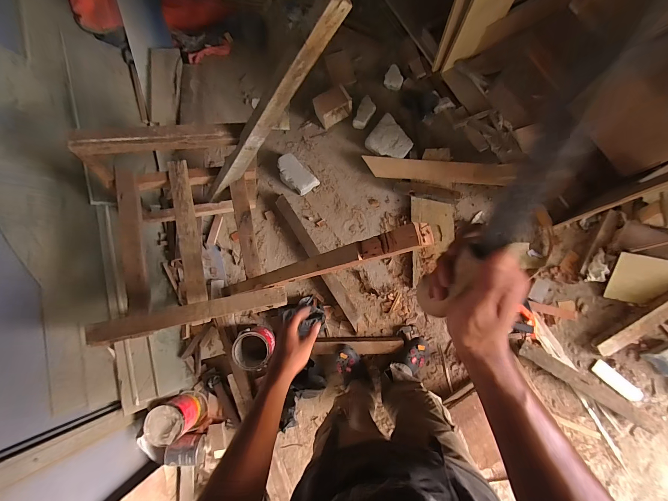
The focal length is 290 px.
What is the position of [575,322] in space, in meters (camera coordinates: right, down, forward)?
(1.027, 0.306, 1.238)

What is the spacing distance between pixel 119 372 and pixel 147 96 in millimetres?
1389

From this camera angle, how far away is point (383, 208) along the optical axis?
55.93 inches

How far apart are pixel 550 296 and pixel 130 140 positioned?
1.67m

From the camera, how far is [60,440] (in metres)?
0.92

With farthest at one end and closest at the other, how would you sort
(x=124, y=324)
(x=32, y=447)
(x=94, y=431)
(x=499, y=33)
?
(x=499, y=33), (x=94, y=431), (x=32, y=447), (x=124, y=324)

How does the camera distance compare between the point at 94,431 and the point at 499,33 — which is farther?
the point at 499,33

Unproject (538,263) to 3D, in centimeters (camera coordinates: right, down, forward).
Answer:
(90.0, 5.7, 128.0)

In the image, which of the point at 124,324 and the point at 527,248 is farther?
the point at 527,248

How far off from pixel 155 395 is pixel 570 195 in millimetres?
1918

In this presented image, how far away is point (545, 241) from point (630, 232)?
1.013ft

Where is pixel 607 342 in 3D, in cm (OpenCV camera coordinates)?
(112.4, 37.9, 119.7)

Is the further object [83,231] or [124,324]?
[83,231]

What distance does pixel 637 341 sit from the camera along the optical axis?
1160mm

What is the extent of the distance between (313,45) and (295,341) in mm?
640

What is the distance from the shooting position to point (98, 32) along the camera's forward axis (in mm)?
1514

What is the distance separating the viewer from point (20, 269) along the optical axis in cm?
98.2

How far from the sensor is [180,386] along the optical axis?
4.153ft

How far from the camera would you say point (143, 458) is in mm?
1187

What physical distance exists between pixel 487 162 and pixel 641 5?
73.1 centimetres

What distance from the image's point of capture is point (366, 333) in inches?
51.24

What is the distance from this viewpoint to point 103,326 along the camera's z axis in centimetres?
71.5

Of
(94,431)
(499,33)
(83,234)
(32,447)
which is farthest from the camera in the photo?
(499,33)
